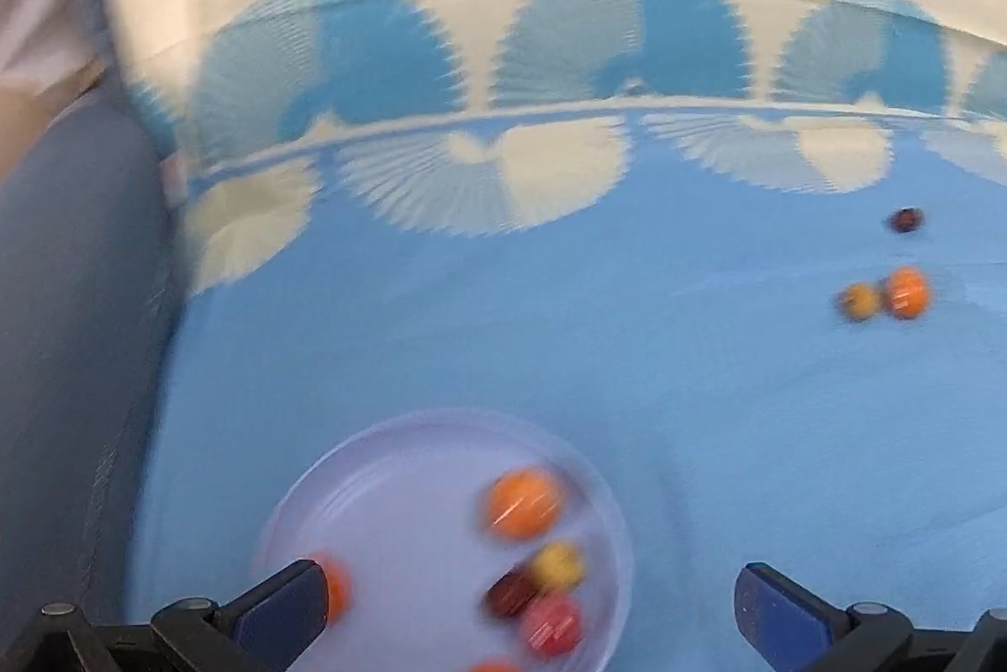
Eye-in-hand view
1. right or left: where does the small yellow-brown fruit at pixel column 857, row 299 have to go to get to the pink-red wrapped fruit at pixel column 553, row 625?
left
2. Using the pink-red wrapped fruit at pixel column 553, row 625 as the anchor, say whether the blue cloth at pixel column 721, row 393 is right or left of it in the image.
right
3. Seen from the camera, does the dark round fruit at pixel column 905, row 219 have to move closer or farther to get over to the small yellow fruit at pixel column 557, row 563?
closer
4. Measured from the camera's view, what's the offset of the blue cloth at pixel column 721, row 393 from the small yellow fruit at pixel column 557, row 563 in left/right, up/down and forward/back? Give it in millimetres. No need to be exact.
110 to the right; 90 up; 85 forward
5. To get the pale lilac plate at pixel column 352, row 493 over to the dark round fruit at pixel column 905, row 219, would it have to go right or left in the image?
right
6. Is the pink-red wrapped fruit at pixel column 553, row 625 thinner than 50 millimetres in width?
Yes
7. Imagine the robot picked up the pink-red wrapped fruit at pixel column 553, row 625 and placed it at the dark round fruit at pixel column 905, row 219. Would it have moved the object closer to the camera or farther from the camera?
farther
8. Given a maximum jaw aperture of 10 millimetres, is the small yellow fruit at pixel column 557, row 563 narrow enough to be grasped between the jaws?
No
